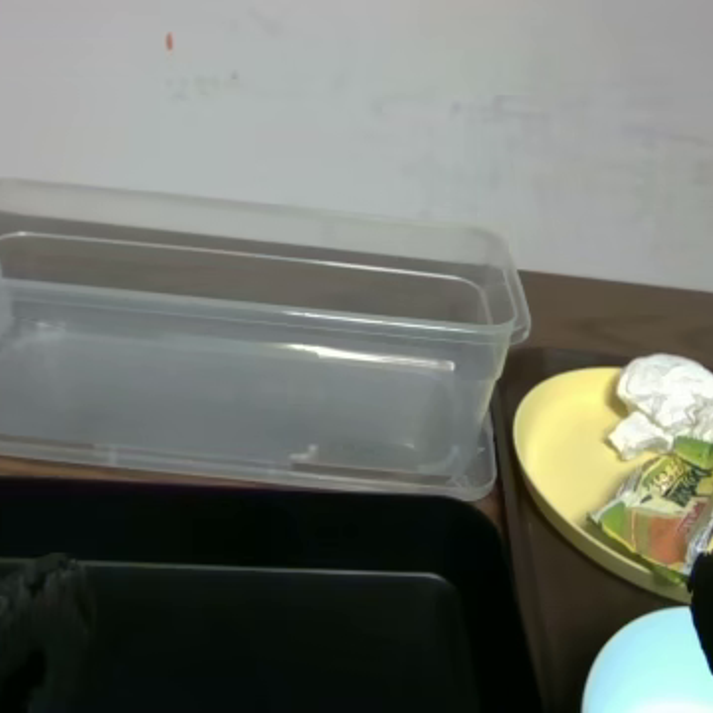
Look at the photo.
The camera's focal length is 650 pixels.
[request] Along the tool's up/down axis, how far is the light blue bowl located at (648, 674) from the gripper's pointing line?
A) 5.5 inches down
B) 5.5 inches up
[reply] A
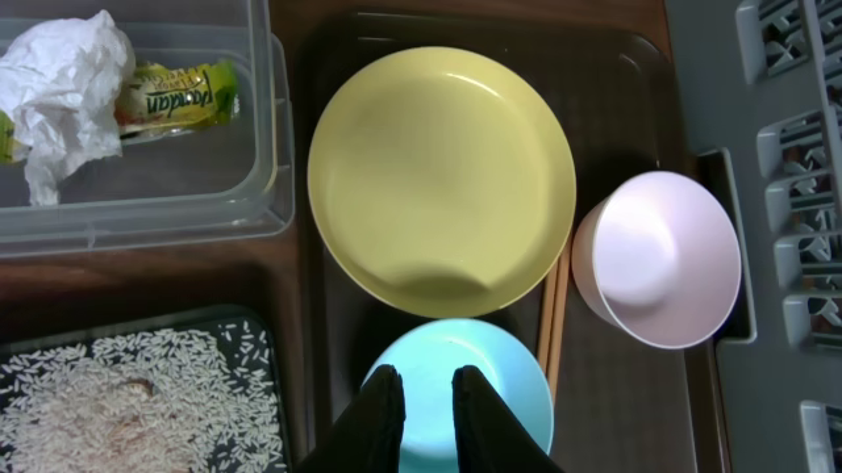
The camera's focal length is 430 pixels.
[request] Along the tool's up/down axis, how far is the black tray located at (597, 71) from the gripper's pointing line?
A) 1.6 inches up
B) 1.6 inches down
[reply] A
